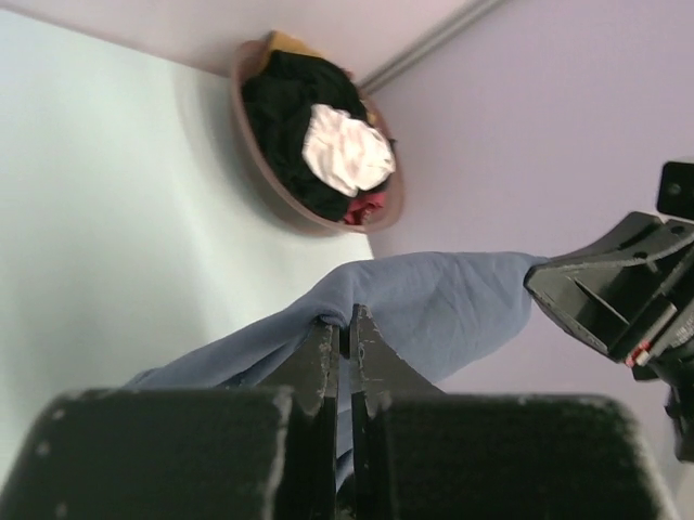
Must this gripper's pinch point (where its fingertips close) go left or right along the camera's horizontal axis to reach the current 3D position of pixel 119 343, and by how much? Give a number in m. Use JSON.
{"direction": "left", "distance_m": 0.270}

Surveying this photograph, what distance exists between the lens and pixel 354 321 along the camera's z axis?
123 millimetres

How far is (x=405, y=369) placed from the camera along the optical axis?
8.7 centimetres

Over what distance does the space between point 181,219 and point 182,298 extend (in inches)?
4.75

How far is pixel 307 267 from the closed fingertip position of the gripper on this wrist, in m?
0.651

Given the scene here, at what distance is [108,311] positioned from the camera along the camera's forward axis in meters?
0.508

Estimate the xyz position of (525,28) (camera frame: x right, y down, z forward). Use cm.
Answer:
(33.2, -42.4, 77.4)

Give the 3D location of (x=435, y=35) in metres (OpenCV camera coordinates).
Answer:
(0.184, -0.458, 0.863)

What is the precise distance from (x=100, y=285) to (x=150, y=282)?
0.062 meters

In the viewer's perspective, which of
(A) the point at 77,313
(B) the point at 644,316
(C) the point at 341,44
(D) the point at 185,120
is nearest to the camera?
(B) the point at 644,316

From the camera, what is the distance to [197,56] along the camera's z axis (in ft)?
2.375

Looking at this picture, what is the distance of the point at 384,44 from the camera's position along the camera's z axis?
85.9 centimetres

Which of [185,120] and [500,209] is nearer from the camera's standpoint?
[185,120]

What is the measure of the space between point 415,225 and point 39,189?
27.09 inches

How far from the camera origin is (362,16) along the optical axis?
2.478ft

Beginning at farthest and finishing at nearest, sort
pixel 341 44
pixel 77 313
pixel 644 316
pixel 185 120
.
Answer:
pixel 341 44 → pixel 185 120 → pixel 77 313 → pixel 644 316

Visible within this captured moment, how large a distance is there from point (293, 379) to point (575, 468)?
59 mm

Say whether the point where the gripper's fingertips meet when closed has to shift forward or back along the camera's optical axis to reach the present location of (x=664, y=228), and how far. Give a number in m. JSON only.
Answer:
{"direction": "forward", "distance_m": 0.144}

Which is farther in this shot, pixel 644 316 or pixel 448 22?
pixel 448 22

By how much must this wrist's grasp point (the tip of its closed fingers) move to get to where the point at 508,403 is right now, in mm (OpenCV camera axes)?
(15, -6, -116)

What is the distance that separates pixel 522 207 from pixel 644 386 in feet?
1.221

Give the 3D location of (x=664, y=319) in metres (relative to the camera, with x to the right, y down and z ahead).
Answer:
(0.209, 0.040, 0.272)

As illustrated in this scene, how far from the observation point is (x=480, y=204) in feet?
2.810

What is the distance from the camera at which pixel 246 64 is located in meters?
0.705

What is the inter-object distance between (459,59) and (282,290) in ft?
1.925

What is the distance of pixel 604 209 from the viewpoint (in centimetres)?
72.3

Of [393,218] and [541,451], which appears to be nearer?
[541,451]
